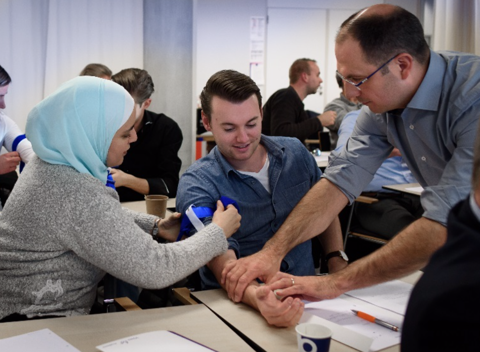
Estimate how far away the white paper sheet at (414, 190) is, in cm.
364.1
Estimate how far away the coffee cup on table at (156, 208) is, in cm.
262.1
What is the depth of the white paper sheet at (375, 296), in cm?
174.3
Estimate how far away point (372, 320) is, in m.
1.517
